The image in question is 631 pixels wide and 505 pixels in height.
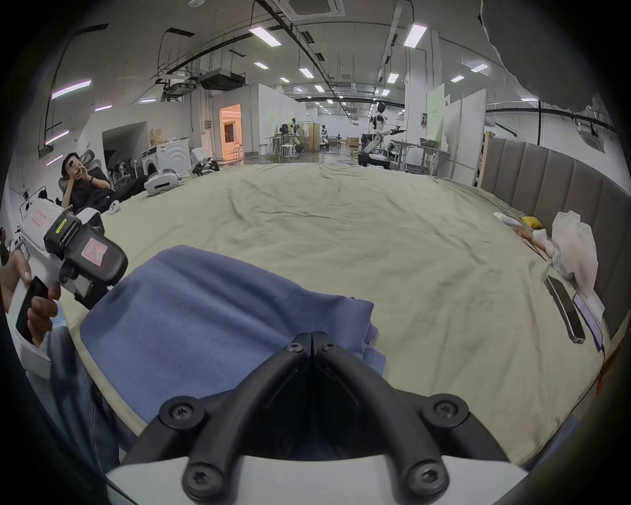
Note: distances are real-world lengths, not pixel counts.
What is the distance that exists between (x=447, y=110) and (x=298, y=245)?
175.06 inches

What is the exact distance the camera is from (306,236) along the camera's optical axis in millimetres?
276

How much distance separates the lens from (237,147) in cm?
603.7

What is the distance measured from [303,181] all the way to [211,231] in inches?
14.83

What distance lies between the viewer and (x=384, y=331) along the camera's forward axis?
14.6 centimetres

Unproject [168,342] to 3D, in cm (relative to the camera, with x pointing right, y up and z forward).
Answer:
(-11.7, -7.1, 10.7)

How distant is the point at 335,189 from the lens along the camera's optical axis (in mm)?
495

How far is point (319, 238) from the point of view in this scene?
27.2 cm

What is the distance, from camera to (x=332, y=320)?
139mm

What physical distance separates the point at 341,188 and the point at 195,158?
3.016ft

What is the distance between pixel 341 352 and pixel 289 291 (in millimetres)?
84

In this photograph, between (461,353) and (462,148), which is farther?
(462,148)

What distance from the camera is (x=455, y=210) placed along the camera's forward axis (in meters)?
0.421

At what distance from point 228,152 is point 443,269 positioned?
313.53 inches

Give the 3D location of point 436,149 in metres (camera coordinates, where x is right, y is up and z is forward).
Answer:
(2.265, 1.948, 2.691)

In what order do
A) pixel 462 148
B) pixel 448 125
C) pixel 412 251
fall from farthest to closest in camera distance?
pixel 448 125, pixel 462 148, pixel 412 251

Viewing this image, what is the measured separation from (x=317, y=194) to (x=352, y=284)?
32.2 cm

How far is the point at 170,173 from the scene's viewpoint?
0.634 m

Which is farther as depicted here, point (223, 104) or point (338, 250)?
point (223, 104)

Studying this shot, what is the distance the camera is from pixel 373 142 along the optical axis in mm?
3406

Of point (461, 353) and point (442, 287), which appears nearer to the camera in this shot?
point (461, 353)

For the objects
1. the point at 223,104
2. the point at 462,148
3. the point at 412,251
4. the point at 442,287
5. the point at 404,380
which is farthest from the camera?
the point at 223,104

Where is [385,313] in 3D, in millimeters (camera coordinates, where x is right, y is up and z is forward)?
(66, -57, 162)
